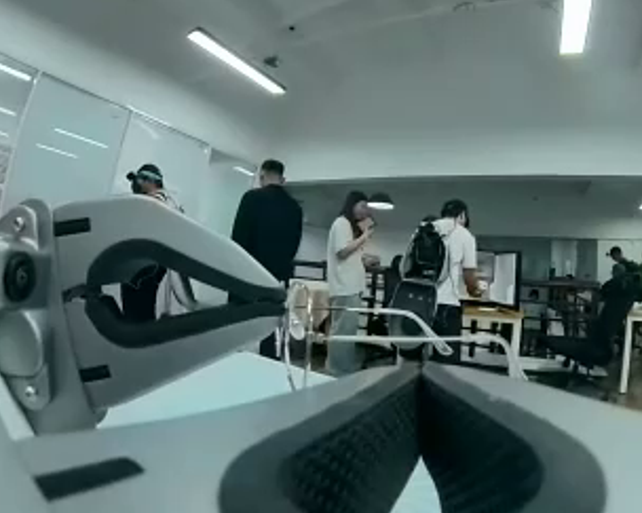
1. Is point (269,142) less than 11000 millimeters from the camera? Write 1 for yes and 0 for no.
1
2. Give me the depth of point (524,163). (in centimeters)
289.8 centimeters
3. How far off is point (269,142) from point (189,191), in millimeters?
1550 millimeters
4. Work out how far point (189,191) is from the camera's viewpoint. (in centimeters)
442.8 centimeters
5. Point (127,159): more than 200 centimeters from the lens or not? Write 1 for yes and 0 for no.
1
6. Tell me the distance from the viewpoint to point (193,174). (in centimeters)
442.1 centimeters
